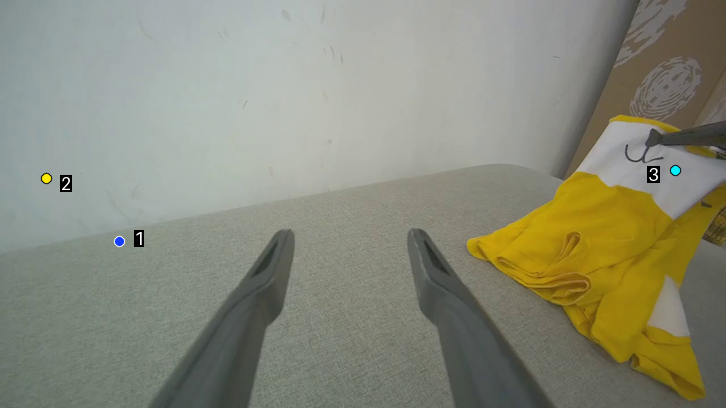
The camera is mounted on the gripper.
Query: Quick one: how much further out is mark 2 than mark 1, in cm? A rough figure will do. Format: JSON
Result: {"answer_cm": 7}
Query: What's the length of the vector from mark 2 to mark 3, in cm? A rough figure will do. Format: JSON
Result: {"answer_cm": 79}
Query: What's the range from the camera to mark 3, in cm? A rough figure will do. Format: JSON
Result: {"answer_cm": 25}
